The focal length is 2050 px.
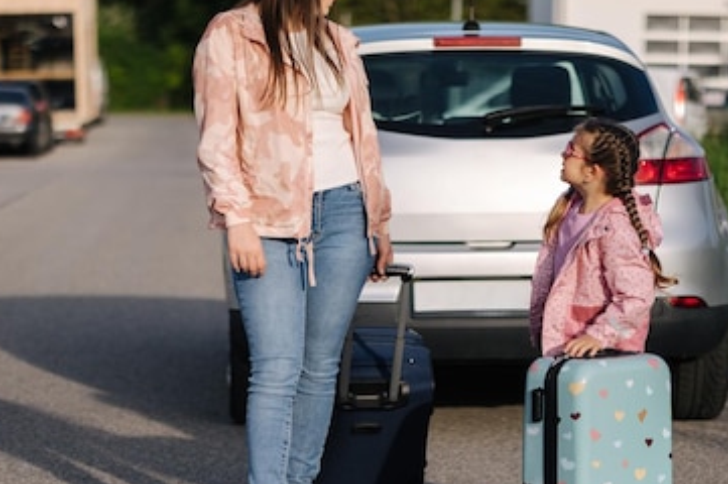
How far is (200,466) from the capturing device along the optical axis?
7.36 metres

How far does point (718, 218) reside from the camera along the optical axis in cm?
814

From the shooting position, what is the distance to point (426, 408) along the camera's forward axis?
250 inches

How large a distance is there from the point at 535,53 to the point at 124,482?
7.86ft

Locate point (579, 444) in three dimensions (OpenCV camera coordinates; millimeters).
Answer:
(590, 554, 5607)

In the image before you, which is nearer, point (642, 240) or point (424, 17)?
point (642, 240)

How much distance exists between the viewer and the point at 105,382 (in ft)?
31.7

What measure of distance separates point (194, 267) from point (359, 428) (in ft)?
31.9

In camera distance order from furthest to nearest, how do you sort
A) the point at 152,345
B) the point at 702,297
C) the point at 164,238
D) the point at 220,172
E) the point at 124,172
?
the point at 124,172 > the point at 164,238 > the point at 152,345 > the point at 702,297 > the point at 220,172

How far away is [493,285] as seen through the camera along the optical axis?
7.78 meters

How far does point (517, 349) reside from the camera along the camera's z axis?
7.79m

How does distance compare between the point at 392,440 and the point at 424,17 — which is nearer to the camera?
the point at 392,440

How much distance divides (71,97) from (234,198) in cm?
4019

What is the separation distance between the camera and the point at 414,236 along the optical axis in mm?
7760

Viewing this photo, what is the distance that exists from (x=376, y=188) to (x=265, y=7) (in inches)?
23.9

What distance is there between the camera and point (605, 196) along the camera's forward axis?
5884 mm

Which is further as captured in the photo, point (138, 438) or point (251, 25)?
point (138, 438)

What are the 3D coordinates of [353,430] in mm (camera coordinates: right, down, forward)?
(-31, 577, 6293)

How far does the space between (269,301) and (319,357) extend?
326mm

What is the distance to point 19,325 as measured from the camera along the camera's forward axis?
12.0m

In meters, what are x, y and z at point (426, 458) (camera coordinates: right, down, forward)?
(0.21, 0.74, 6.98)

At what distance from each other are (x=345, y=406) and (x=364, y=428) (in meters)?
0.09

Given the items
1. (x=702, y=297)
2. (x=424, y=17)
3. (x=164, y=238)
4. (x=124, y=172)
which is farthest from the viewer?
(x=424, y=17)
